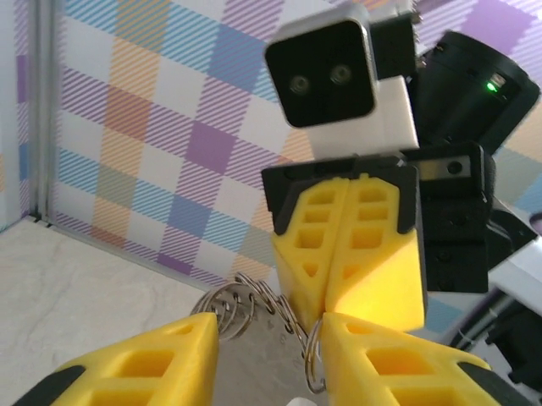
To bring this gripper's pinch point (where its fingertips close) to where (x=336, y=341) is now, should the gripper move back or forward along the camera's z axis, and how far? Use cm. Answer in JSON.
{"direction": "back", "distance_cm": 1.9}

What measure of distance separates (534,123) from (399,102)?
0.567 meters

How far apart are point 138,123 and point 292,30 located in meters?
0.592

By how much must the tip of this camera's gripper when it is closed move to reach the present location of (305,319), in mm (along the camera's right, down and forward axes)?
(11, 1, 11)

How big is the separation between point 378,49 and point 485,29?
50.2 centimetres

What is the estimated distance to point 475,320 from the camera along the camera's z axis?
2.457ft

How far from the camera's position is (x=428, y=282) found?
0.518 feet

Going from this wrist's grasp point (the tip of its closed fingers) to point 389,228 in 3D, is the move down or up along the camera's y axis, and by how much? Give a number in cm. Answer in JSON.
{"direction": "up", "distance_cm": 2.7}

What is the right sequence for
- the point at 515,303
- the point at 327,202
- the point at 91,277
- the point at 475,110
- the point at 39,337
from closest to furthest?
the point at 327,202 < the point at 475,110 < the point at 515,303 < the point at 39,337 < the point at 91,277

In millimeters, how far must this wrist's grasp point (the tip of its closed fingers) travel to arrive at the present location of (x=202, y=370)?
24

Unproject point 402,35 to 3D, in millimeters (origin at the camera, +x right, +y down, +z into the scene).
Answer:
(53, -65, 128)

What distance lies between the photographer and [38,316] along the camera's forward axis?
0.567 metres

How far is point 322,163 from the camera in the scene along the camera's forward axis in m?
0.161

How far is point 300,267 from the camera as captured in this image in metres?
0.108

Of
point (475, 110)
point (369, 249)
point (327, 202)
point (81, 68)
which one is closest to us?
point (369, 249)

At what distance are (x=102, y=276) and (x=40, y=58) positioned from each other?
425 millimetres

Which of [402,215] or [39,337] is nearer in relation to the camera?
[402,215]

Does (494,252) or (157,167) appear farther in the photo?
(157,167)

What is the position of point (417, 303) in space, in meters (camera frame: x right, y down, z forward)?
(0.048, 0.032, 0.105)

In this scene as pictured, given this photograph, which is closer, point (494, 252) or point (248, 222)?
point (494, 252)

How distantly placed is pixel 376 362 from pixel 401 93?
113 millimetres

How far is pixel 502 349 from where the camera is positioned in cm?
39.5

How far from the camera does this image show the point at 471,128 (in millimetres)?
197

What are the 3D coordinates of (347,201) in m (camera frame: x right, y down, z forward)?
(0.031, -0.001, 0.128)

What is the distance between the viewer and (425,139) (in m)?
0.203

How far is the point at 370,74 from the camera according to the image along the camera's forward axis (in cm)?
13.5

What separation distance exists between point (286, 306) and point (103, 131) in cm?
68.2
